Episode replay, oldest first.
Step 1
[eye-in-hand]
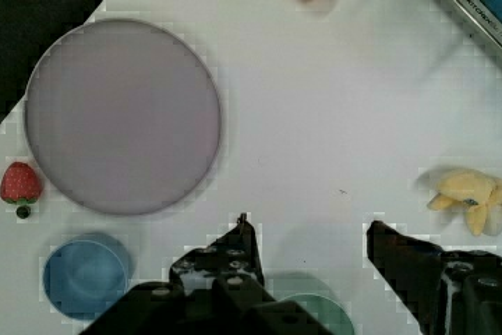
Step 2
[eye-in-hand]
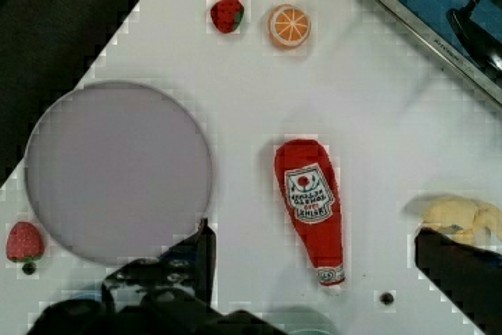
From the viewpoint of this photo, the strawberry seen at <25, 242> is 51.9cm away.
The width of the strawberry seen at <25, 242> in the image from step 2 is 4.3cm.
